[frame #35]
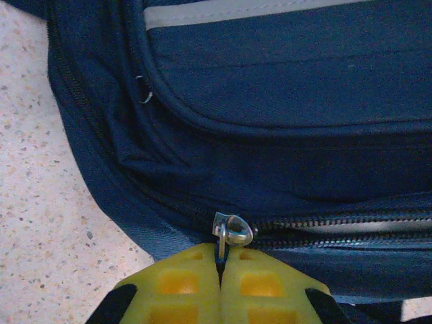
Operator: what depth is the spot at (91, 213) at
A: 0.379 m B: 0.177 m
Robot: B
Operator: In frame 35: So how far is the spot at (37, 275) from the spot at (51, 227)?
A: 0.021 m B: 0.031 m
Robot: B
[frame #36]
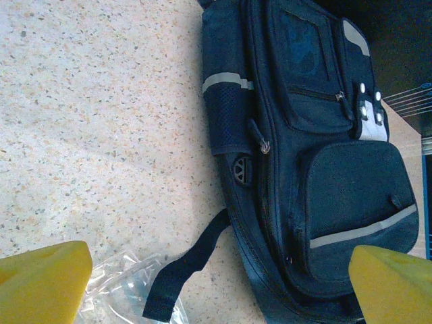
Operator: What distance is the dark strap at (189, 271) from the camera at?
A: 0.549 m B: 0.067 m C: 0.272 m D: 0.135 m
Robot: C
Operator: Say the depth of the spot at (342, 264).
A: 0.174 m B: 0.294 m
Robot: B
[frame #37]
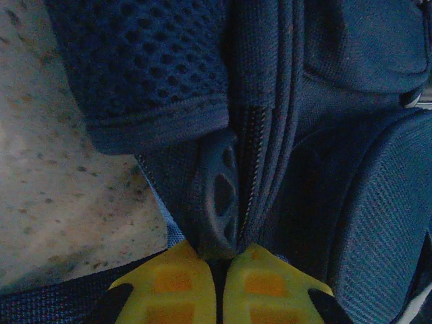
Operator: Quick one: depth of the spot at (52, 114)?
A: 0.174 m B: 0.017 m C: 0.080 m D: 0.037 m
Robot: C
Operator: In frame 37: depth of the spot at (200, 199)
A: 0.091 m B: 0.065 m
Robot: B
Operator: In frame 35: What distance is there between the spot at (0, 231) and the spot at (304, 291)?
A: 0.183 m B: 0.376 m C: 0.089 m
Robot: A
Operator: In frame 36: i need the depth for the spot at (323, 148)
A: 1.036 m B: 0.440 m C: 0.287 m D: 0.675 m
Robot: C
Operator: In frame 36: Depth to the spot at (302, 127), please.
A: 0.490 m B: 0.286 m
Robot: B
